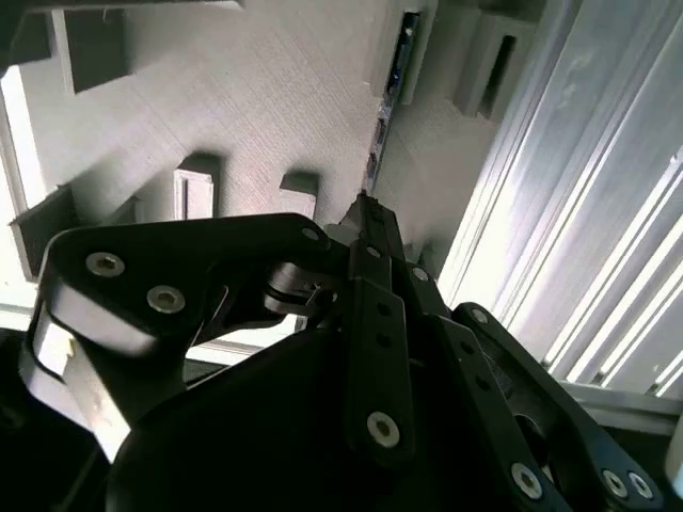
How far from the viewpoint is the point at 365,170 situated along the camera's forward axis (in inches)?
7.70

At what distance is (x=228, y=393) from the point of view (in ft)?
0.223

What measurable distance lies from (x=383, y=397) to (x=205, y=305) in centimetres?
3.8

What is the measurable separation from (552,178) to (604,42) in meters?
0.060

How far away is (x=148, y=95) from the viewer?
0.182 metres

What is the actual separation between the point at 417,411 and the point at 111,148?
0.606ft

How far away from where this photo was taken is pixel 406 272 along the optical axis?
127 millimetres

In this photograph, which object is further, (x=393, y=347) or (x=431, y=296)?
(x=431, y=296)

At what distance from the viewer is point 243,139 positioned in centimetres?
19.2

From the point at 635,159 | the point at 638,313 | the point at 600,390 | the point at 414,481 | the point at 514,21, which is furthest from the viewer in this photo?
the point at 600,390

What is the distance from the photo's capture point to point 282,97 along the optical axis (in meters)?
0.182

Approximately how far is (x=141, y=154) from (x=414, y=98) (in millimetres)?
128

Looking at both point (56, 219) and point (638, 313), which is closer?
point (56, 219)

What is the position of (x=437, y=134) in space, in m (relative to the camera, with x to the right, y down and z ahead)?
(0.043, -0.053, 0.189)

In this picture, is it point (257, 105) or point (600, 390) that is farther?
point (600, 390)

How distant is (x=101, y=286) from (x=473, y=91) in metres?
0.139

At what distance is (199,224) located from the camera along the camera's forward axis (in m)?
0.098

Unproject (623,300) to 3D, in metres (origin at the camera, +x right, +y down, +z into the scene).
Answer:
(0.163, 0.027, 0.240)

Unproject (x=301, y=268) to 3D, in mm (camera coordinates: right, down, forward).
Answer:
(-10, 4, 110)

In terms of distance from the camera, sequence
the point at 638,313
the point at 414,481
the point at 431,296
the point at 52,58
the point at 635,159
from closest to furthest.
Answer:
1. the point at 414,481
2. the point at 431,296
3. the point at 52,58
4. the point at 635,159
5. the point at 638,313

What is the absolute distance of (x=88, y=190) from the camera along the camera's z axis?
20.9 centimetres

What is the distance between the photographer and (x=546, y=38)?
17.1 centimetres
